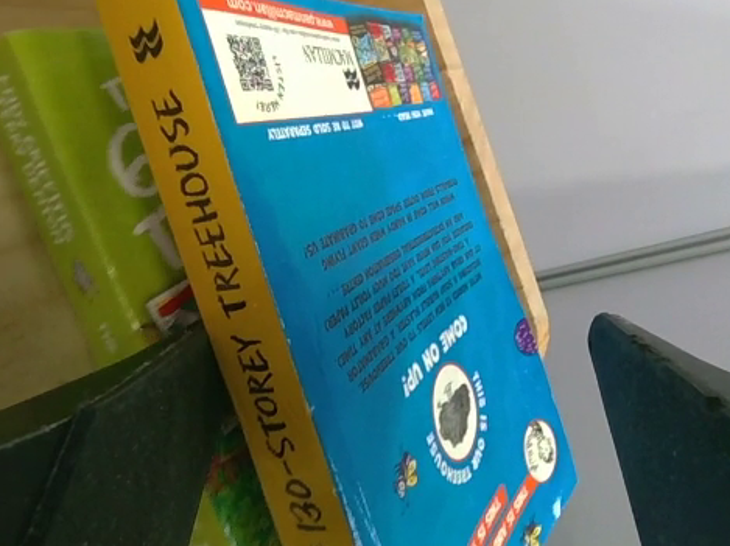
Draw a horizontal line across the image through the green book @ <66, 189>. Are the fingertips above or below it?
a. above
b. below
b. below
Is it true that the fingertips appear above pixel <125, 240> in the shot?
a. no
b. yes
a. no
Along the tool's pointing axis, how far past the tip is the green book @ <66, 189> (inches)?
0.5 inches
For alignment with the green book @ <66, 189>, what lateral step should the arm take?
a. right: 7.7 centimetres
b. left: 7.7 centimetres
b. left: 7.7 centimetres
